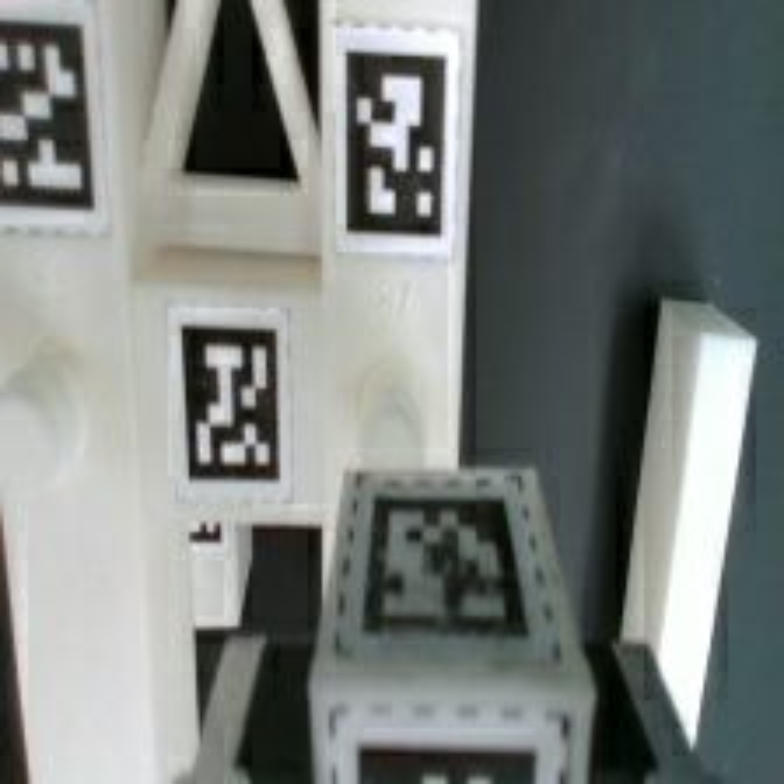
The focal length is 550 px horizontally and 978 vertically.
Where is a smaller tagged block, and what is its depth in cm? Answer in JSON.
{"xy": [449, 652], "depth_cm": 6.2}
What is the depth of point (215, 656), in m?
0.244
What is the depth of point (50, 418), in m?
0.109
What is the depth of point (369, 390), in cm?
12.1
